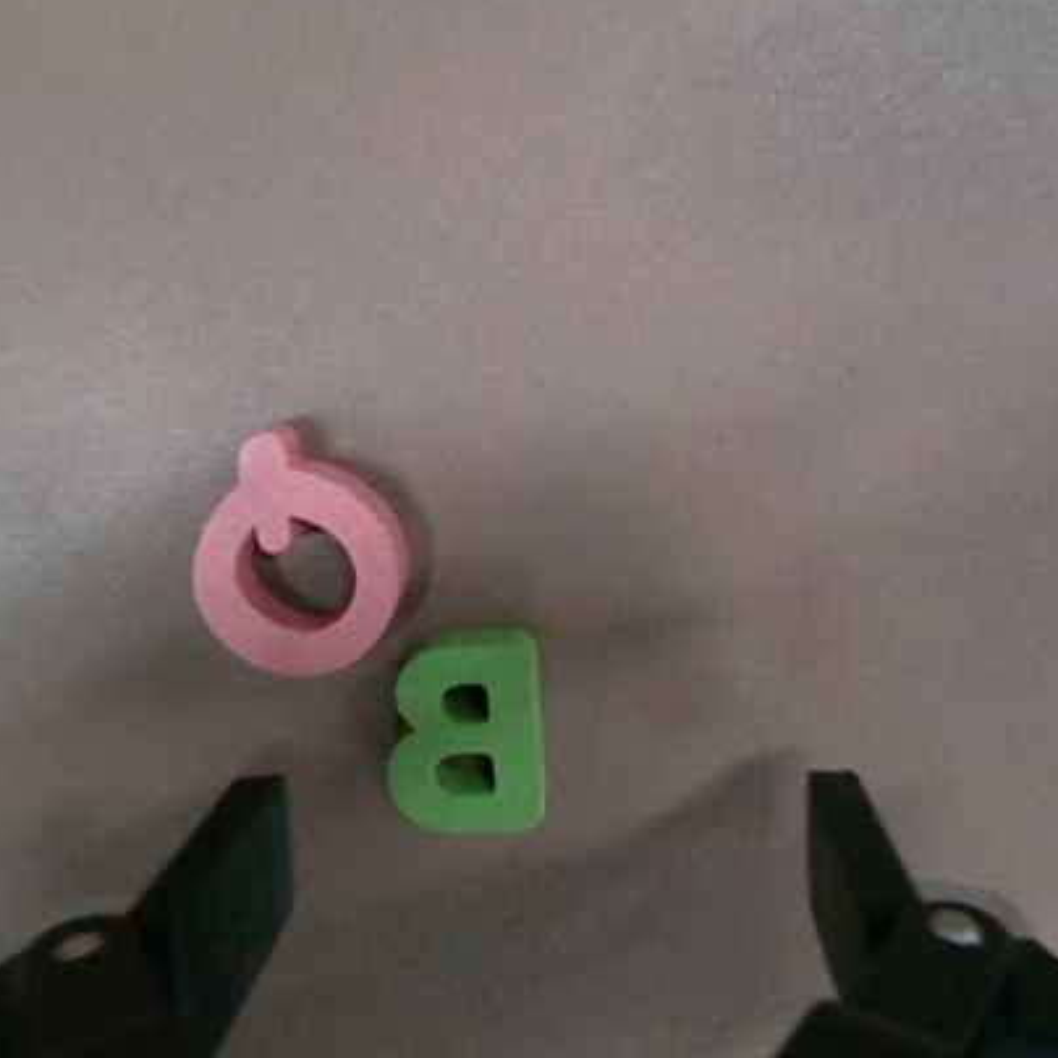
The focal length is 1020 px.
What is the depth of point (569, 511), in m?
0.16
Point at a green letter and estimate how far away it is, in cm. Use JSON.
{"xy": [464, 771], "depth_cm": 16.3}
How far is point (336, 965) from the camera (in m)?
0.17
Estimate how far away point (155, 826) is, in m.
0.17
